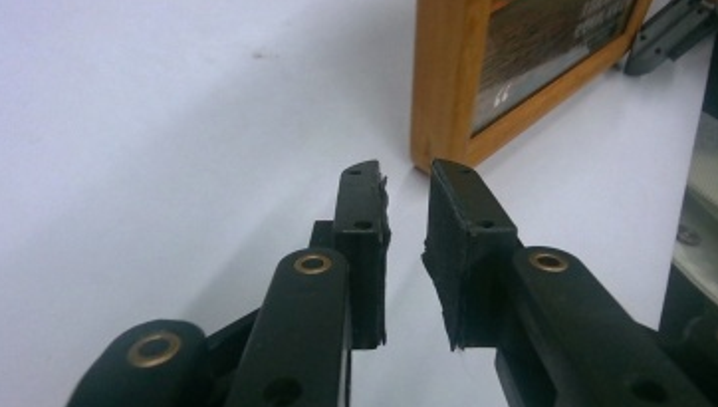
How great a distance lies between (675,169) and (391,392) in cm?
21.0

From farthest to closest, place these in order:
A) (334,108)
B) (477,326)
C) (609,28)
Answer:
(609,28) → (334,108) → (477,326)

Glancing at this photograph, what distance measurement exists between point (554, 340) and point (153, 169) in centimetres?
14.2

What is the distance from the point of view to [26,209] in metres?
0.139

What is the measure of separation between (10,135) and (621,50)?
0.297 metres

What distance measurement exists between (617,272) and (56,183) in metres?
0.225

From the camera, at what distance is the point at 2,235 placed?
0.134 meters

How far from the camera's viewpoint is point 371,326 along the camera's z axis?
0.088m

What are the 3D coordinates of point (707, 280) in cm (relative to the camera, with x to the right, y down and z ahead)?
(19.5, 4.3, 23.0)

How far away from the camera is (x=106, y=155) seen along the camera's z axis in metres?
0.153

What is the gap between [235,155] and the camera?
0.544ft

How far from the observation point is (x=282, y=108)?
181mm

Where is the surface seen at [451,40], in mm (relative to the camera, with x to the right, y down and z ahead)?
(30, -54, 142)

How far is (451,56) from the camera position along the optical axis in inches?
5.70

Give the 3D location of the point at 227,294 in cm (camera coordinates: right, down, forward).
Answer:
(-4.3, 3.0, 14.2)

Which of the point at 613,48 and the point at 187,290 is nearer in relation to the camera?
the point at 187,290

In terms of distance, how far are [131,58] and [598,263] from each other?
215 millimetres

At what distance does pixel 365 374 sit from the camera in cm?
14.1

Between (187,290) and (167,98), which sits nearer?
(187,290)

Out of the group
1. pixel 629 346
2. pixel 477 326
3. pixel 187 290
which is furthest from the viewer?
pixel 187 290

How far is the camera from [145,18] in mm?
185

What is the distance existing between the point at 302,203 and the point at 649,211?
0.178 meters

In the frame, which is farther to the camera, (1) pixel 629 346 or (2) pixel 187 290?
(2) pixel 187 290
